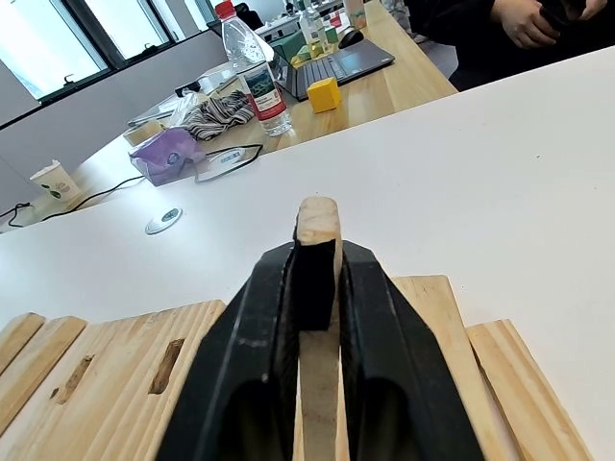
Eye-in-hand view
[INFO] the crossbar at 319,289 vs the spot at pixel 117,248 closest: crossbar at 319,289
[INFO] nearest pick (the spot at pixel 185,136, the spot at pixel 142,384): spot at pixel 142,384
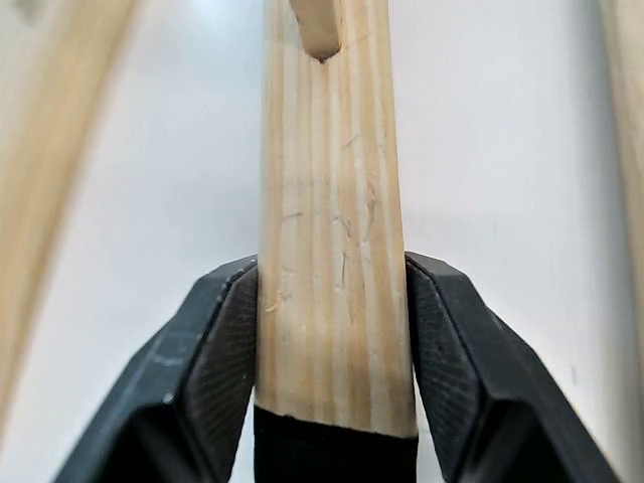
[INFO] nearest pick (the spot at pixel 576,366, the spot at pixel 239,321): spot at pixel 239,321
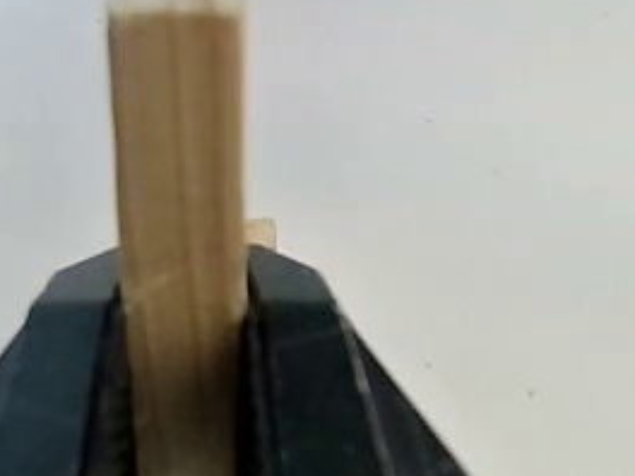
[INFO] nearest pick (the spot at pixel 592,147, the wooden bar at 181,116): wooden bar at 181,116
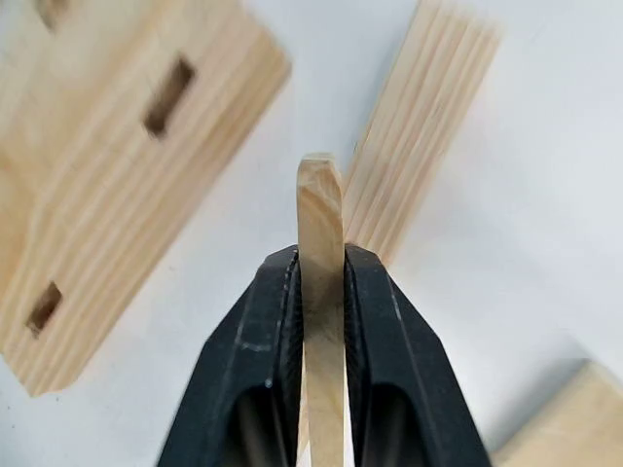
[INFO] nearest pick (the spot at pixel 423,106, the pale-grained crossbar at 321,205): pale-grained crossbar at 321,205
